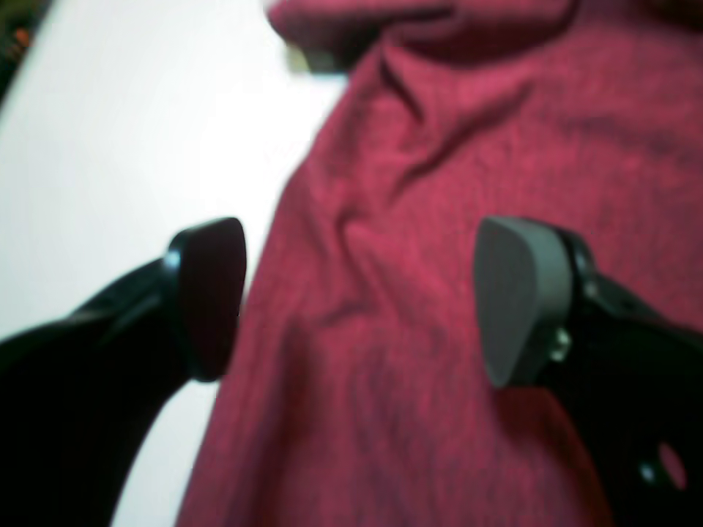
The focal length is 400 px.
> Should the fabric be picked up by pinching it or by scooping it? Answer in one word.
Pinching
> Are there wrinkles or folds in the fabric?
Yes, the fabric has visible wrinkles and folds.
> whether the spot at (410, 77) is farther from the viewer than the table at (108, 110)
no
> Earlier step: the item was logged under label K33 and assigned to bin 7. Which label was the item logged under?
Label K33
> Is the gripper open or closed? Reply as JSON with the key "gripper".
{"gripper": "open"}
